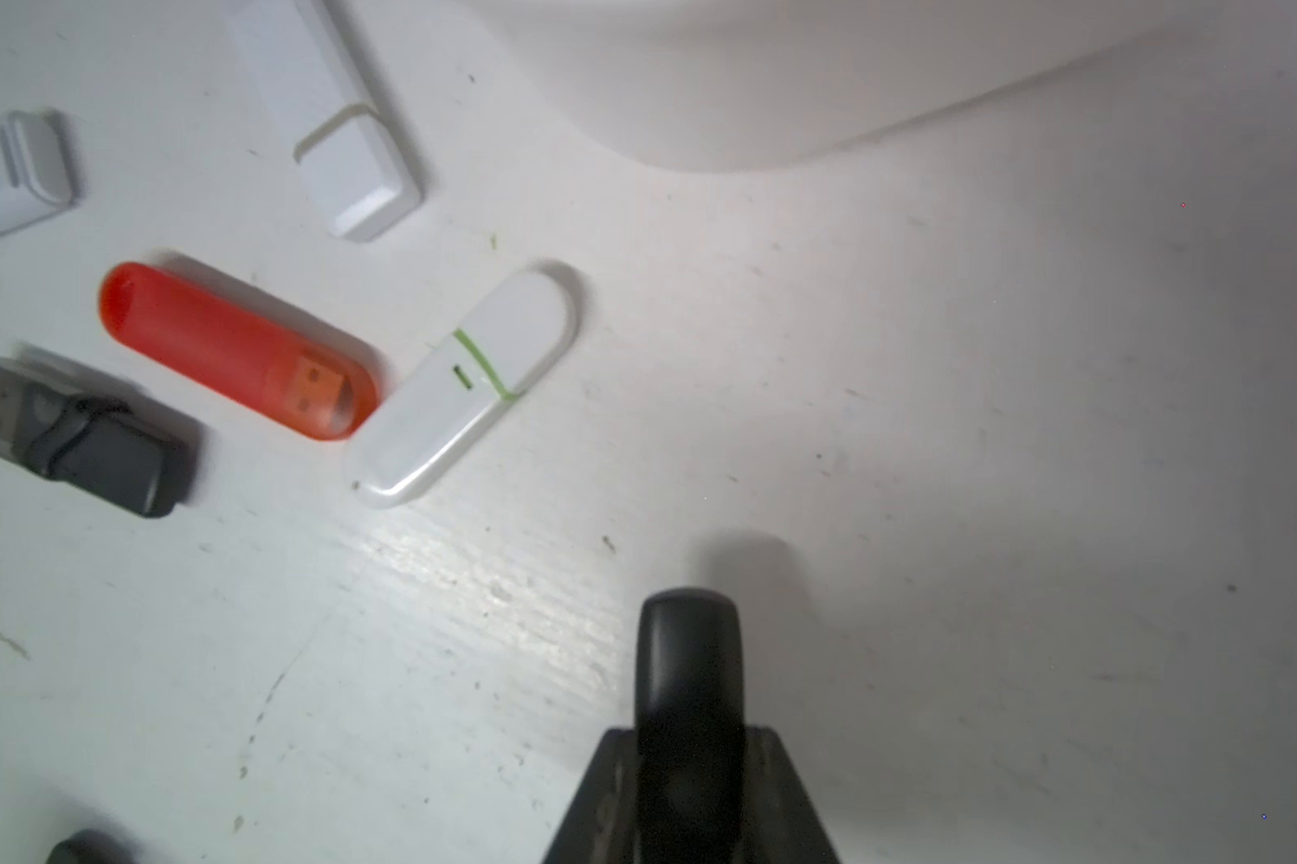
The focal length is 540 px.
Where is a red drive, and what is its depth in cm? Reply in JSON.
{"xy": [279, 373], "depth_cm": 10.9}
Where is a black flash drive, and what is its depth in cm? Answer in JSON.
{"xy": [69, 434], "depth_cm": 11.6}
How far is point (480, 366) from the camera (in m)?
0.106
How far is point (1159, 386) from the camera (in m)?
0.097
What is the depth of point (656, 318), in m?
0.107
